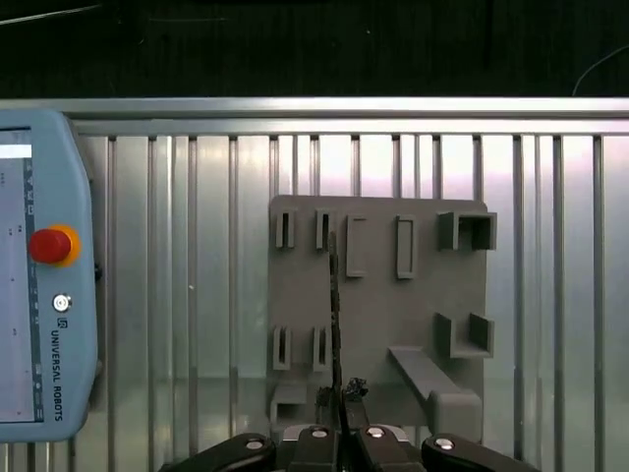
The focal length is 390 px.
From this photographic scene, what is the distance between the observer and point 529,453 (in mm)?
377

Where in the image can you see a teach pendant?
[39,345]

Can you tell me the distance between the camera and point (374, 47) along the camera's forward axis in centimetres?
117.4

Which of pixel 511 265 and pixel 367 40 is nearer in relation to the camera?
pixel 511 265

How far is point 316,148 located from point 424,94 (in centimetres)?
92.3

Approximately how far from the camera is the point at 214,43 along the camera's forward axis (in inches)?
46.06

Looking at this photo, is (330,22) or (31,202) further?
(330,22)

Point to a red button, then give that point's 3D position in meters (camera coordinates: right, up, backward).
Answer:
(50,244), at (-0.214, -0.002, -0.315)

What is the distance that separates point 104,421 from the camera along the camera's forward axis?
0.38m

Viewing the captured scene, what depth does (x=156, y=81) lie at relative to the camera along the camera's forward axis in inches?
45.77

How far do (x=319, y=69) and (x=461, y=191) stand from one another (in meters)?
0.93

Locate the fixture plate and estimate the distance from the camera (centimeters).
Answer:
(384, 295), 37.0 centimeters

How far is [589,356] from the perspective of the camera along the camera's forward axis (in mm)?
378

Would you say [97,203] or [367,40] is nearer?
[97,203]

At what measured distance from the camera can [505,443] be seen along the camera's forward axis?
377 mm

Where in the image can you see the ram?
(334, 295)

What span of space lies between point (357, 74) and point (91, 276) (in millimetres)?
1038

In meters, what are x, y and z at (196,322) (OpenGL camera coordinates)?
(-0.113, -0.078, -0.376)

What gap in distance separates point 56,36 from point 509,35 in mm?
1366

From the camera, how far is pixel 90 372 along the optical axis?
339mm

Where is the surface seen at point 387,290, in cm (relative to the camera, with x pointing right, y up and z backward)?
(7.1, -4.7, -37.0)
